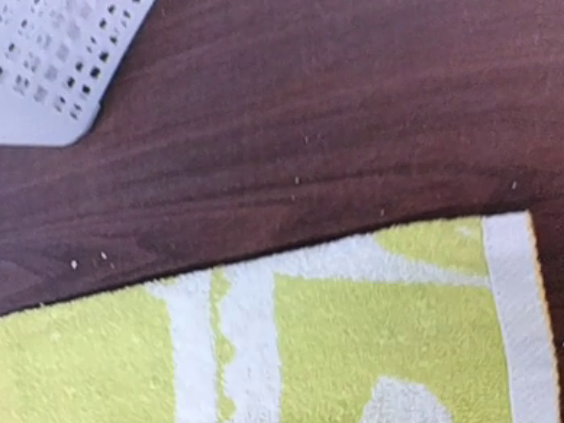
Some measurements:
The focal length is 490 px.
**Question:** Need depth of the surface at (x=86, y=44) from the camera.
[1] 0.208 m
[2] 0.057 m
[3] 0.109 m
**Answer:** 1

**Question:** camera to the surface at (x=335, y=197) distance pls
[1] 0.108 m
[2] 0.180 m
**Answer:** 2

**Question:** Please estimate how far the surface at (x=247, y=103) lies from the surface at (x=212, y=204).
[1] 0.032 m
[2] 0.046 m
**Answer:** 2

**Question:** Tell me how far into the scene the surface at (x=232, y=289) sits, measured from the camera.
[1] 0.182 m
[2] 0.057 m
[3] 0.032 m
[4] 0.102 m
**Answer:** 1

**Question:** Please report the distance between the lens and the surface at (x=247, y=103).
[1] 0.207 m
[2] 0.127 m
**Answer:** 1

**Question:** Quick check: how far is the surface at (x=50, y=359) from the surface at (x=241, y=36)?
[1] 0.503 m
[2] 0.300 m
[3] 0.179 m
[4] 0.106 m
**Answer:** 3

